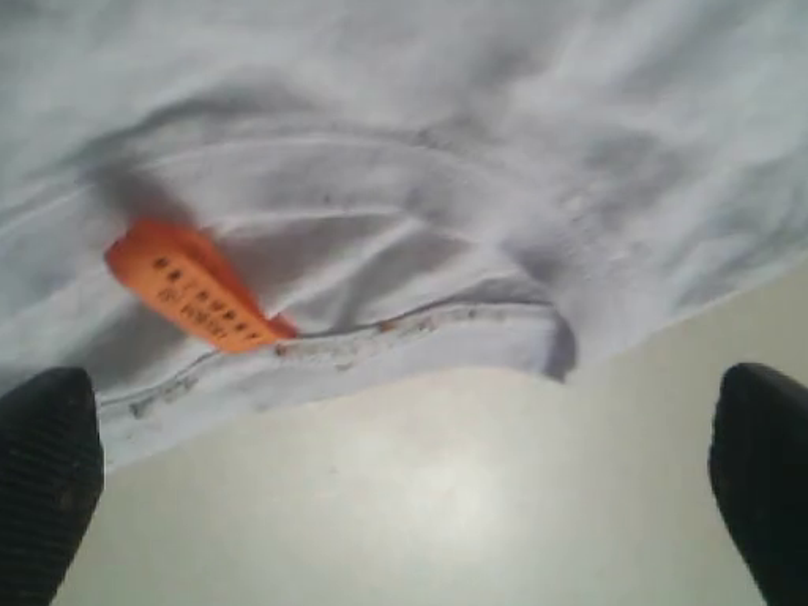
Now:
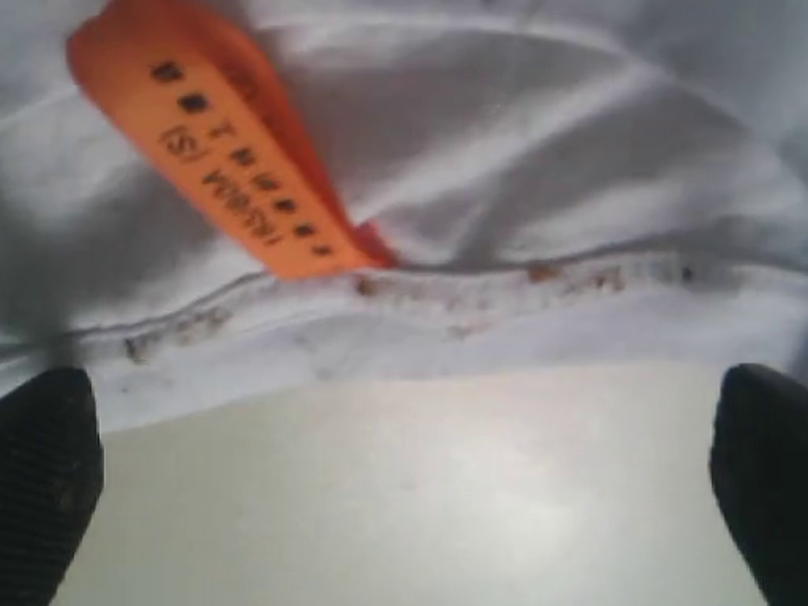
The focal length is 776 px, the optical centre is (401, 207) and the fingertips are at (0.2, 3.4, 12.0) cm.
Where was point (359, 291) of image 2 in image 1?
[276, 354]
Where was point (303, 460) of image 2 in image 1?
[257, 466]
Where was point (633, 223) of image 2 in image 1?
[432, 292]
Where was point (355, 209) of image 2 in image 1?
[268, 310]
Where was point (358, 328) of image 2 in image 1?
[278, 375]
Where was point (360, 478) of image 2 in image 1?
[298, 472]
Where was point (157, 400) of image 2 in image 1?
[151, 440]
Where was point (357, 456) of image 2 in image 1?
[294, 457]
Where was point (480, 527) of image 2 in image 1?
[386, 492]
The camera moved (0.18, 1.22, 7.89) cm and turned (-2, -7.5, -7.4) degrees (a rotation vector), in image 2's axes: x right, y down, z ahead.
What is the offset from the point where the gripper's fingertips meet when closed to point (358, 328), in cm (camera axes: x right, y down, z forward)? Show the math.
In image 1: (278, 375)
Lens distortion: small
Corrected for the turn = (278, 375) rotated by (2, 7.5, 7.4) degrees = (362, 334)
Parallax in y = 334 - 328 = 6 px, too small to triangulate
Depth ≈ 12.5 cm
Right of the camera = (x - centre x) · depth / focal length = (358 - 401) · 12.5 / 776 = -0.7 cm
Down from the camera = (y - centre y) · depth / focal length = (328 - 207) · 12.5 / 776 = 1.9 cm
From the fingertips = (right, down, depth) - fingertips = (-0.7, 1.9, 12.5) - (0.2, 3.4, 12.0) = (-0.9, -1.5, 0.5) cm
Between the fingers? maybe
